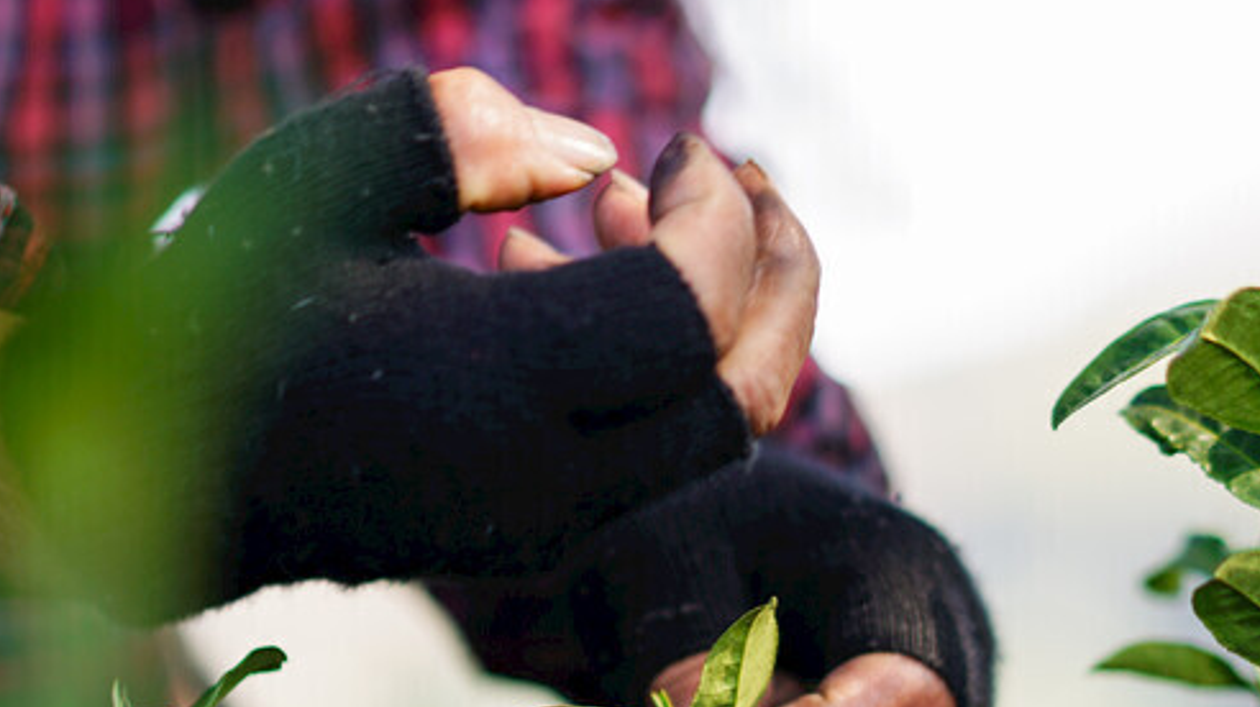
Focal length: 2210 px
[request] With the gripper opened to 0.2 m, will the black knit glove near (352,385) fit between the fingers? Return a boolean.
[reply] true
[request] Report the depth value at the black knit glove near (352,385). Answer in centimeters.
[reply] 47.4 cm
